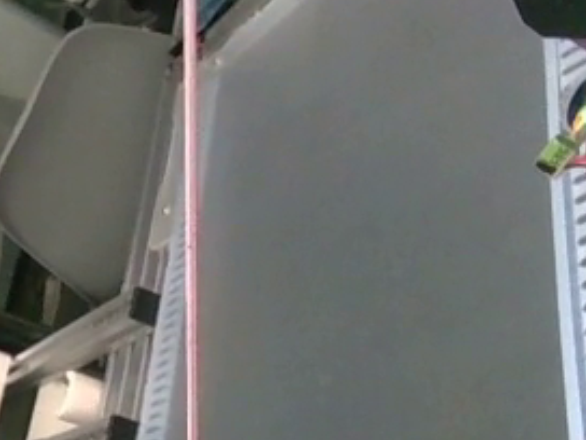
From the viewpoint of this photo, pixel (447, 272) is 45.6 centimeters away.
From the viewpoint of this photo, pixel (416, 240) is 48.5 centimeters away.
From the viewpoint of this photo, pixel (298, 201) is 60.1 centimeters away.
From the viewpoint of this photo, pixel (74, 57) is 87.9 centimeters away.
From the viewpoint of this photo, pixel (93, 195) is 86.8 centimeters away.
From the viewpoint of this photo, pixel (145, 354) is 68.6 centimeters away.
